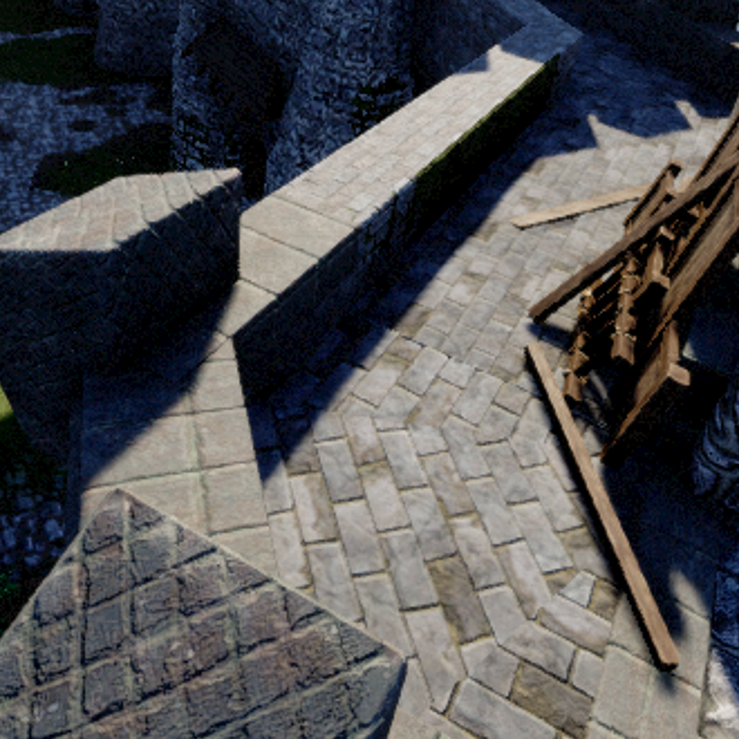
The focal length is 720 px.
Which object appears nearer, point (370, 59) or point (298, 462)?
point (298, 462)

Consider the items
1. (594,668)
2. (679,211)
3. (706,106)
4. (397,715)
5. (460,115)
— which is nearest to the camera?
(397,715)

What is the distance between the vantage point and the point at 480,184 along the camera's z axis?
9.59 metres

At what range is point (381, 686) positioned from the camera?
2690mm

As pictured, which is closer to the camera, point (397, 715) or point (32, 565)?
point (397, 715)

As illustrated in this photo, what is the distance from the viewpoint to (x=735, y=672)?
5.11 meters

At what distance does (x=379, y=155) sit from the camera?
7.67 metres

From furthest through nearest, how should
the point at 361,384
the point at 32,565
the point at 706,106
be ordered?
1. the point at 32,565
2. the point at 706,106
3. the point at 361,384

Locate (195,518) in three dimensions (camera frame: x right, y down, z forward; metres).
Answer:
(-0.95, 0.78, 4.21)

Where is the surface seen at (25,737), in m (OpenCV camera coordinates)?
(-1.15, 1.20, 2.73)

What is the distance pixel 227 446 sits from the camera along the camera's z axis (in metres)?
4.58

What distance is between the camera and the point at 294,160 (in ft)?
62.1

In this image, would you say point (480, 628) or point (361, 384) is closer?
point (480, 628)

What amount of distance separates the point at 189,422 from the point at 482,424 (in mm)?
2716

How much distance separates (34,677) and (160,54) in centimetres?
3527

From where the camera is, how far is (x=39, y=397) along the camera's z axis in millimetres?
5489

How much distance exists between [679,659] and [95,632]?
12.3 ft

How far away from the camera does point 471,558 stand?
5436 mm

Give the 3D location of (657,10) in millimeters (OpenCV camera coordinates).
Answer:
(6453, -8018, 14622)

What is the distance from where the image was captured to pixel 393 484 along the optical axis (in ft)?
19.1

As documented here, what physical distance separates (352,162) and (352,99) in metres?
11.0

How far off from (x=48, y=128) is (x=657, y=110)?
24.6 m

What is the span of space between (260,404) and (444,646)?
2407 millimetres
